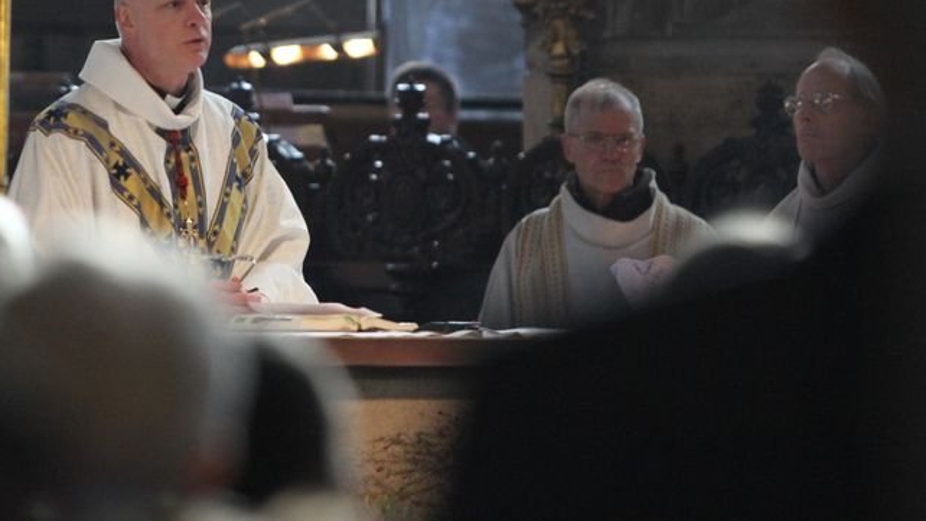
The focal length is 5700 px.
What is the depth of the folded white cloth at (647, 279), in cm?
1361.2
